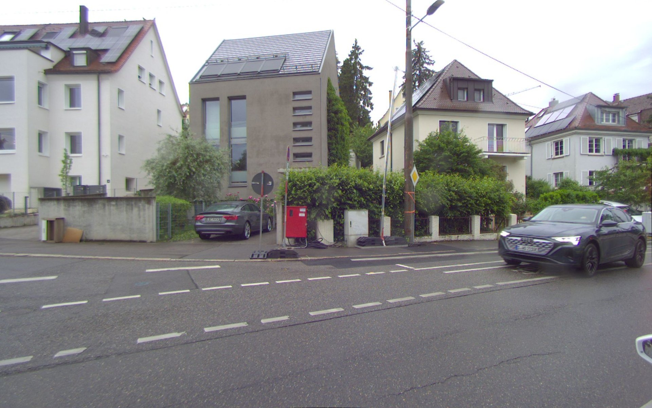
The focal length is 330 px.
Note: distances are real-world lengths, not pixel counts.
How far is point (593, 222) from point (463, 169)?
411 inches

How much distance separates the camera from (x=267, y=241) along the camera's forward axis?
37.5ft

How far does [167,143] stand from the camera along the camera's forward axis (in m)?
15.1

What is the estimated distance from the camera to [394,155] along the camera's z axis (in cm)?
2766

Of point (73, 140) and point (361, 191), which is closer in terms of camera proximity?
point (361, 191)

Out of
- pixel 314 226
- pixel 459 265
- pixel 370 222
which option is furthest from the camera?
pixel 370 222

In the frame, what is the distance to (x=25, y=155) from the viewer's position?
2050cm

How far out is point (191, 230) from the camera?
13.6 meters

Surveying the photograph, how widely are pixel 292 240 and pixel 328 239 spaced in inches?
47.0

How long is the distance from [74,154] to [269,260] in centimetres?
2084

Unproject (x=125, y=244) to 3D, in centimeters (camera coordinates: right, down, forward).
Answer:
(-617, 113, 1017)

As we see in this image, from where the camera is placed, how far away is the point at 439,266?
7.99 m

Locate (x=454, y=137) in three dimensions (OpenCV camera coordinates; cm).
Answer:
(748, -396, 1992)

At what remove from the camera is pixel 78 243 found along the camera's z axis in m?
10.6

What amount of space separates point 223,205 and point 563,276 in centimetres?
1002

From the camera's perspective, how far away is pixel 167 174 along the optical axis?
14676 millimetres

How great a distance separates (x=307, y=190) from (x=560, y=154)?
31495 millimetres

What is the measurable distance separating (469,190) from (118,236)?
45.2 ft

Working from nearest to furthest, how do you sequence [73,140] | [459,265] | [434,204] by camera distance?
[459,265] → [434,204] → [73,140]

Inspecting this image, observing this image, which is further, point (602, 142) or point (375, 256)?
point (602, 142)

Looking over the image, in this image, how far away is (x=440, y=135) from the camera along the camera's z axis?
1968cm

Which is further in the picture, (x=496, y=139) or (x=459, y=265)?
(x=496, y=139)

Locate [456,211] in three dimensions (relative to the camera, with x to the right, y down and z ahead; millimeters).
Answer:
(5578, 233, 14585)
